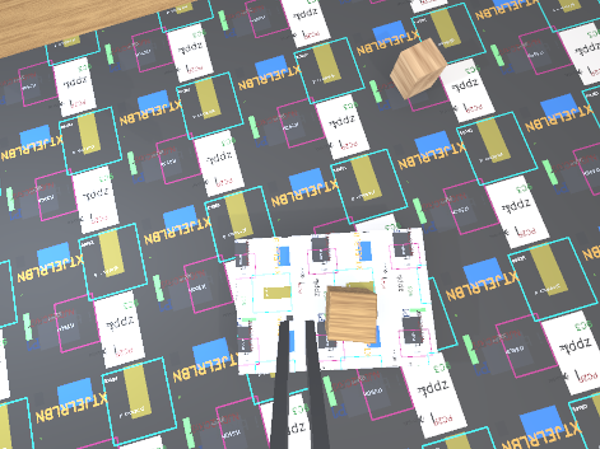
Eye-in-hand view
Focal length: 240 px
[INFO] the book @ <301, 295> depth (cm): 27.5
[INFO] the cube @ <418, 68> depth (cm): 29.3
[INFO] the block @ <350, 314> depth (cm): 22.9
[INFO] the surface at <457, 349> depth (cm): 29.3
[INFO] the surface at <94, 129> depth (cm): 33.9
